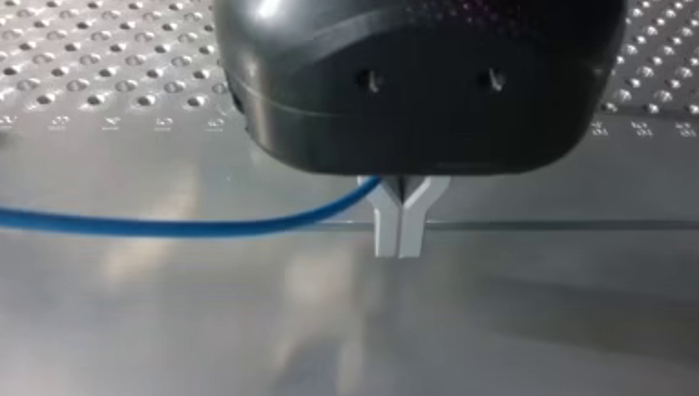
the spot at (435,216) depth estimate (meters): 0.196
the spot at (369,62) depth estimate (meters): 0.080
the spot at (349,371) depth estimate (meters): 0.152
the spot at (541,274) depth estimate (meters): 0.180
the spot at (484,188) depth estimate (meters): 0.207
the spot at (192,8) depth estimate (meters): 0.289
